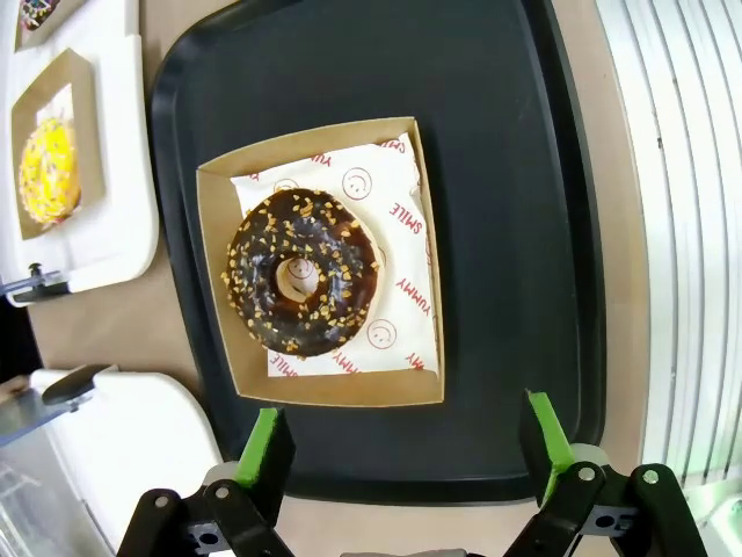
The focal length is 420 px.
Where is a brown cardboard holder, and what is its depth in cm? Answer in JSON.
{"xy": [400, 388], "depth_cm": 23.8}
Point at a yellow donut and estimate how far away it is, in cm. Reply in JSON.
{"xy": [48, 173], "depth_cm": 27.0}
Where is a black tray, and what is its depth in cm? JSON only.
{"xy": [269, 69], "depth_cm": 24.0}
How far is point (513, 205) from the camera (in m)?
0.22
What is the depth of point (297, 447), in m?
0.29
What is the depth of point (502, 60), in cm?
20.3
